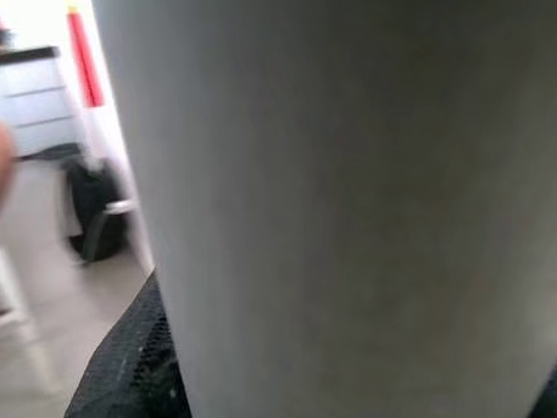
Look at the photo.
(1) Is the camera more than 28 millimeters away from pixel <455, 190>?
A. Yes
B. No
Solution: A
(2) i need the depth for the leg located at <374, 170>
A. 45 millimeters
B. 78 millimeters
C. 136 millimeters
Solution: A
(3) Estimate the distance between the camera and pixel <249, 176>.
A. 48 millimeters
B. 16 millimeters
C. 27 millimeters
Solution: A
(4) What is the direct line distance between pixel <146, 328> and pixel <193, 27>?
A. 10 millimeters
B. 20 millimeters
C. 40 millimeters
Solution: C
(5) Work out how far pixel <268, 333> is from the leg located at <374, 170>. Report lengths in mm.
Solution: 23 millimeters
(6) Say whether pixel <333, 401> is located less than 100 millimeters from the camera that shot this.
A. Yes
B. No
Solution: A
